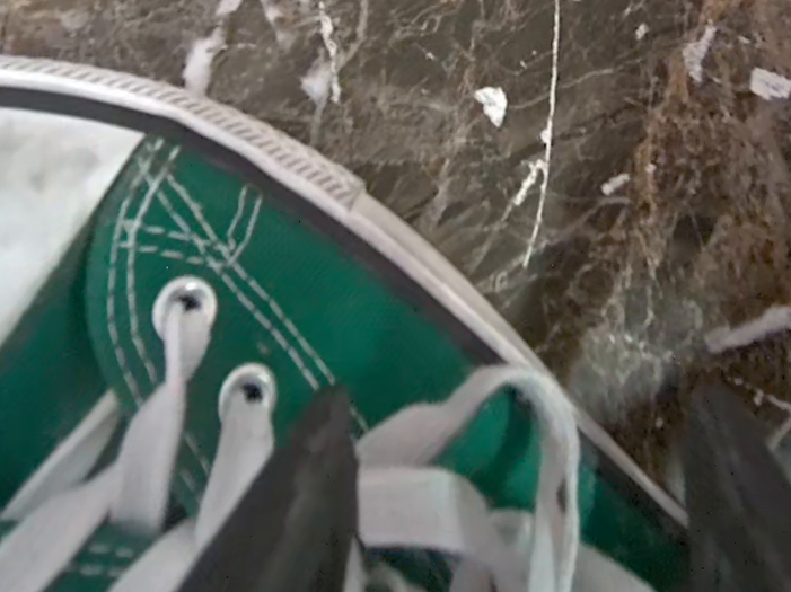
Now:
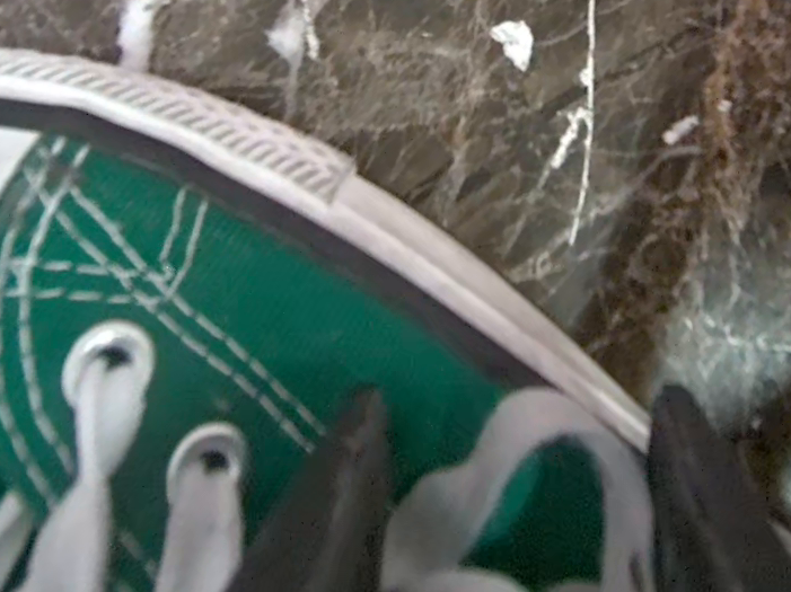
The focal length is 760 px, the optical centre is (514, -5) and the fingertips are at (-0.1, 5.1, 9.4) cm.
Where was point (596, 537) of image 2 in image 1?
[531, 469]
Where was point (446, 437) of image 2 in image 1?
[428, 390]
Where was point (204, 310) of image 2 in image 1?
[255, 277]
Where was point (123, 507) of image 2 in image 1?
[190, 413]
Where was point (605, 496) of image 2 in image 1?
[543, 433]
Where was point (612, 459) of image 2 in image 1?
[551, 407]
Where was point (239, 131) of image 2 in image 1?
[284, 150]
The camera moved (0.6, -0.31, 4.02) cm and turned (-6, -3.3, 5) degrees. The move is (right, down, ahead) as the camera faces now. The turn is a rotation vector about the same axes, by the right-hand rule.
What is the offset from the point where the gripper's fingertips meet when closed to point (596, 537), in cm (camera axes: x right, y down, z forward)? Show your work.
Match in image 1: (531, 469)
Lens distortion: small
Without the rotation = (531, 469) rotated by (6, 3.3, -5) degrees = (608, 362)
Shift in y = 362 − 537 = -175 px
Pixels from centre = 362 − (-5) = 367 px
Depth = (focal length × move down − pixels from centre × move ahead) / shift = (760 × (-0.31) − 367 × 4.02) / (-175) = (-235.6 − 1475.34) / (-175) = -1710.94 / (-175) = 9.8 cm
Right of the camera ≈ 1.1 cm
Down from the camera ≈ 6.6 cm
Offset = (right, down, depth) − fingertips = (1.1, 6.6, 9.8) − (-0.1, 5.1, 9.4) = (1.2, 1.5, 0.4) cm
Would the fingertips close on that exact spot? maybe
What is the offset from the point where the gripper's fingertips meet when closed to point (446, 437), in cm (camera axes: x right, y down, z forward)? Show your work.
Match in image 1: (428, 390)
Lens distortion: small
Without the rotation = (428, 390) rotated by (6, 3.3, -5) degrees = (505, 296)
Shift in y = 296 − 437 = -141 px
Pixels from centre = 296 − (-5) = 301 px
Depth = (focal length × move down − pixels from centre × move ahead) / shift = (760 × (-0.31) − 301 × 4.02) / (-141) = (-235.6 − 1210.02) / (-141) = -1445.62 / (-141) = 10.3 cm
Right of the camera ≈ -0.9 cm
Down from the camera ≈ 5.6 cm
Offset = (right, down, depth) − fingertips = (-0.9, 5.6, 10.3) − (-0.1, 5.1, 9.4) = (-0.8, 0.5, 0.9) cm
Would the fingertips close on that exact spot? maybe
